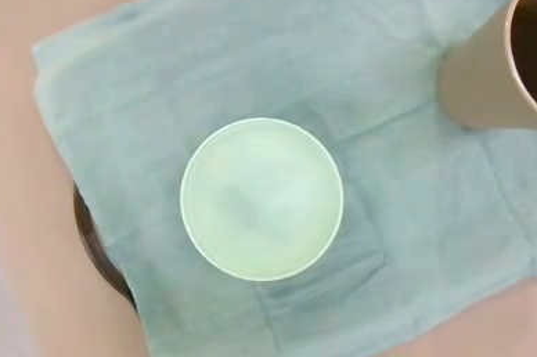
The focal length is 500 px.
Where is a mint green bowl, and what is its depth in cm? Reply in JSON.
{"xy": [260, 197], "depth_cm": 39.3}
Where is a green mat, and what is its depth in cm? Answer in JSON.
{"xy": [407, 78], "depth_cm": 38.1}
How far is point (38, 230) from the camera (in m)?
0.415
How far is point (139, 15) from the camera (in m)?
0.387
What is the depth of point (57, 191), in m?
0.410
